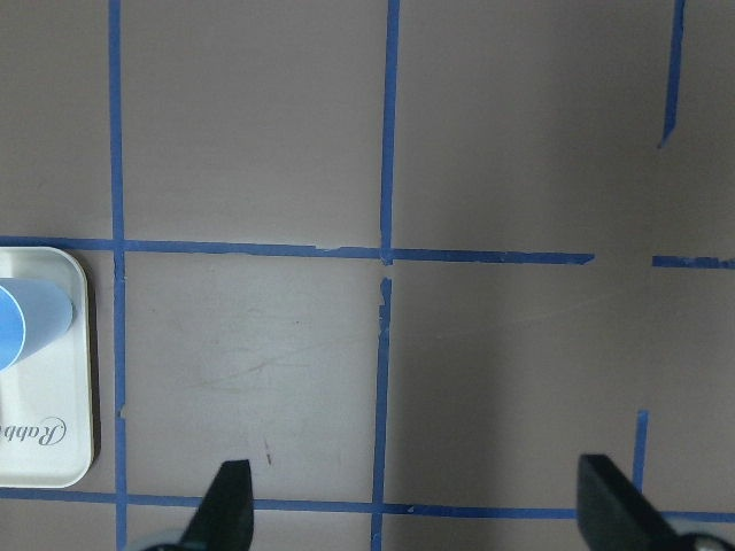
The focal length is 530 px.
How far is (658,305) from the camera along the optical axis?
0.479m

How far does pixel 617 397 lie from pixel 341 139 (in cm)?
34.2

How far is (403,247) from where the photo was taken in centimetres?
47.6

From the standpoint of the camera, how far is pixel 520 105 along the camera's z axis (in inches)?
18.21

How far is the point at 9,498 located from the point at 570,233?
0.576 m

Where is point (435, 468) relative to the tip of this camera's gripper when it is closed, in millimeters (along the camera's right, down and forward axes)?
(48, 120, 335)

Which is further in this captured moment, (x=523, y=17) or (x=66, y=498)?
(x=66, y=498)

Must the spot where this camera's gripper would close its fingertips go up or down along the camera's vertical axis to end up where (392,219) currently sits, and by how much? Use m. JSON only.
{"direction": "up", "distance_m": 0.109}

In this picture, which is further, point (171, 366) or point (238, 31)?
point (171, 366)

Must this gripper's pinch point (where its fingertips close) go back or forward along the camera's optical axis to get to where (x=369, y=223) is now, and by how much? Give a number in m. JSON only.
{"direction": "forward", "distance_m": 0.313}

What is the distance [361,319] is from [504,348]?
13.3cm

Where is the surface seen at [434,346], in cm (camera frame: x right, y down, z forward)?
(5.8, 6.2, 48.4)

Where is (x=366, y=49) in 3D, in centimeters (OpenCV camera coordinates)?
(-0.3, -19.6, 45.9)

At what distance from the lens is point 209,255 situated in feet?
1.567

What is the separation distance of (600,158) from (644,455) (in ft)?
0.903

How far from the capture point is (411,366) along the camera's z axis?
486mm

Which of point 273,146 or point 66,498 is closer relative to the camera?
point 273,146

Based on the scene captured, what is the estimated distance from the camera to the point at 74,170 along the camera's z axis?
0.471 m

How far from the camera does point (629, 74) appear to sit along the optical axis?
45.9 cm

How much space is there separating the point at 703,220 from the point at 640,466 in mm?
232

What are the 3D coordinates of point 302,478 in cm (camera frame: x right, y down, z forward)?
(-6.4, 18.7, 49.7)

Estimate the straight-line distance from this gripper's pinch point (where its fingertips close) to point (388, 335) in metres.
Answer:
0.323

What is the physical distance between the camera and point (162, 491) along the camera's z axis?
0.500 meters

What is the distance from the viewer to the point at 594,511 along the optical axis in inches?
5.33

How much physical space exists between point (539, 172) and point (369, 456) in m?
0.300
